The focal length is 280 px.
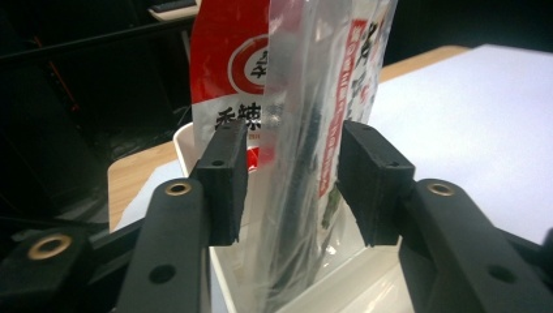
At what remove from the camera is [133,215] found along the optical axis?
12.48 inches

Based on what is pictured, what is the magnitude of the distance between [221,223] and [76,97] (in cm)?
184.8

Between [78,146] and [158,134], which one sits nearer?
[78,146]

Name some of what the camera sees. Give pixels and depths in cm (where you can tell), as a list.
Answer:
- red-and-white packet (231, 59): 21.3 cm
- bag (307, 97)

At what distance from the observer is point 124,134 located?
195.0 cm

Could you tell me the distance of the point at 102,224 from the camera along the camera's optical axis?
1.21m

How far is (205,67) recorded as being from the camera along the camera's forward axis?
204mm

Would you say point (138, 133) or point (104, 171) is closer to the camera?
point (104, 171)

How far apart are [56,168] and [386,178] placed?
1.61 m

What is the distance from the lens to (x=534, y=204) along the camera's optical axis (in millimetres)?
260

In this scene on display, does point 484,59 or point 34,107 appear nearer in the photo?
point 484,59

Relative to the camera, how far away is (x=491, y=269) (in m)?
0.05

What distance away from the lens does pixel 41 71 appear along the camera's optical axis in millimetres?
1174

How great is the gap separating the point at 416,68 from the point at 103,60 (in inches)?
58.42

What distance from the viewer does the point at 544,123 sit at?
1.189 ft

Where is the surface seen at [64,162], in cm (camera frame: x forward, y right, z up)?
(131.7, -99.5, -2.6)

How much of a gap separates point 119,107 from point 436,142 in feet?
5.57

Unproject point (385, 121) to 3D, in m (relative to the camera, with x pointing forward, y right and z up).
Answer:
(0.413, 0.159, 0.051)
